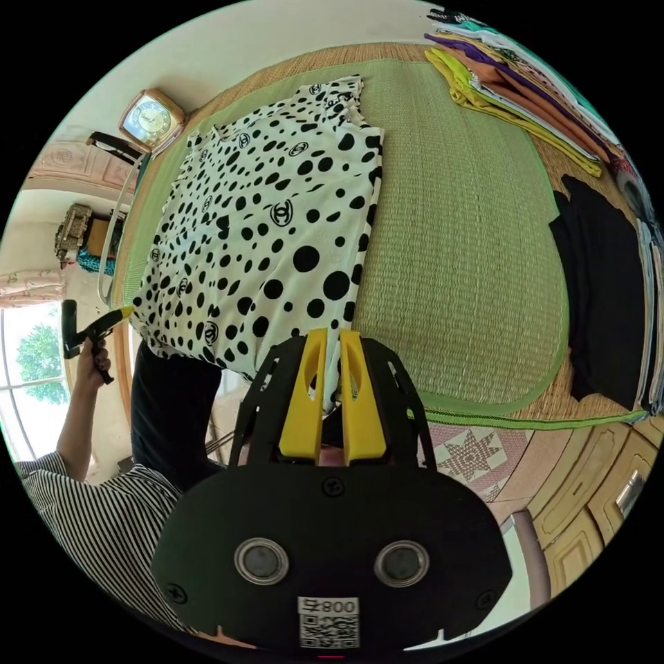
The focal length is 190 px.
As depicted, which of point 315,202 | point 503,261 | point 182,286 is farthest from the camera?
point 182,286

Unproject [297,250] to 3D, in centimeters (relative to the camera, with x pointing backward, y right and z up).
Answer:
(-19.0, -3.9, 9.1)

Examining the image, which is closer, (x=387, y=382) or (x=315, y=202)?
(x=387, y=382)

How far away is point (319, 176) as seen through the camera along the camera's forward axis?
0.600 ft

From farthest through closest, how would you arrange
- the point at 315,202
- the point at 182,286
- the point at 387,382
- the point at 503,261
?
the point at 182,286 → the point at 315,202 → the point at 503,261 → the point at 387,382

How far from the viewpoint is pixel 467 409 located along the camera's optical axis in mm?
147

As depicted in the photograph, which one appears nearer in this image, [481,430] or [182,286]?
[182,286]

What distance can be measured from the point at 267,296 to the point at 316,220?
3.81 inches

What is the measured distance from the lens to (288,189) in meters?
0.20

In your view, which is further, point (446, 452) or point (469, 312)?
point (446, 452)

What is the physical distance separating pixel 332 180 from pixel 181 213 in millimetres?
359

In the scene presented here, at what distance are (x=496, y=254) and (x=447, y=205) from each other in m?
0.07

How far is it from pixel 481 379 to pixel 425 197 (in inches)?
7.54

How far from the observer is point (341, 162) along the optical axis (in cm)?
17.4

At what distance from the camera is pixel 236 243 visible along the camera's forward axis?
0.21 m

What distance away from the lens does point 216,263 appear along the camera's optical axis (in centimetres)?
22.5

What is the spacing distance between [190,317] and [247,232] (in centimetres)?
15.4

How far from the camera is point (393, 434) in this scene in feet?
0.21

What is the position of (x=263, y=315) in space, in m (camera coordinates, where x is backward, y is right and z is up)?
(-0.201, -0.077, 0.024)

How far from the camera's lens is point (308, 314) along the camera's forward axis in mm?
189

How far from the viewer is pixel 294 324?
0.19m

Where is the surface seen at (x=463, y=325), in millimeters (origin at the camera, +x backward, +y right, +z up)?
(-154, 116, 11)

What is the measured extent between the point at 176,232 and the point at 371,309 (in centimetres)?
43.4
